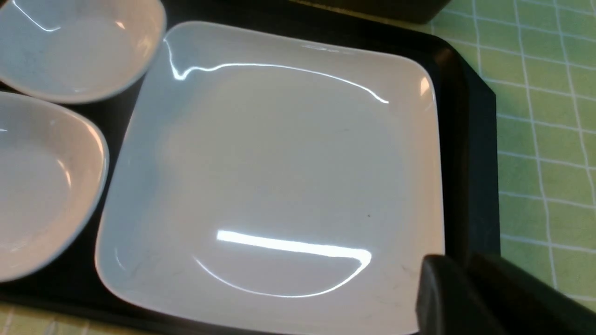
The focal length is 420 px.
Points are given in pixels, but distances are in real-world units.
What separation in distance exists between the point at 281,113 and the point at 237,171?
66 millimetres

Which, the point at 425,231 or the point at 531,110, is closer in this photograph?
the point at 425,231

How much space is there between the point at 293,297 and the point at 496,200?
16.7cm

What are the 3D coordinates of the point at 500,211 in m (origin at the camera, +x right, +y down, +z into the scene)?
(0.161, 0.030, 0.353)

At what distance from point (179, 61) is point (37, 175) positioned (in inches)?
5.44

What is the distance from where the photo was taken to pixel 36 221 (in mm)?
293

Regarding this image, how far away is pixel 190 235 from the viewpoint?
0.303 meters

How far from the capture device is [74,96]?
30.9 cm

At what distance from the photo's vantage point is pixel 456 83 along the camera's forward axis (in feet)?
1.250

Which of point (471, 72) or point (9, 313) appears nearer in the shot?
point (9, 313)

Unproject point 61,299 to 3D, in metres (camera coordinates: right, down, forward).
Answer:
(-0.160, 0.081, 0.276)

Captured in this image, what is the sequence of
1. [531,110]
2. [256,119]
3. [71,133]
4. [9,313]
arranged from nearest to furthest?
[9,313], [71,133], [256,119], [531,110]

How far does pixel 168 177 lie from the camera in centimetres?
31.9

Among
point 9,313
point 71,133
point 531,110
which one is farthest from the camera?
point 531,110

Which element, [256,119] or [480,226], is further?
[256,119]

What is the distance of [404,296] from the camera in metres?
0.305

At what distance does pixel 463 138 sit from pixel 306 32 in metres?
0.175

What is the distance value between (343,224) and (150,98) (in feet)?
0.591

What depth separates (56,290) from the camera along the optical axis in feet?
0.912

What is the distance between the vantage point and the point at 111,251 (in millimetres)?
277

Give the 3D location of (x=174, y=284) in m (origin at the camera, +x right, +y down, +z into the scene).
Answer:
(-0.089, 0.073, 0.285)

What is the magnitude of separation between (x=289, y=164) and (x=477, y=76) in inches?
7.22

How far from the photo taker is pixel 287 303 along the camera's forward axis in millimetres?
293
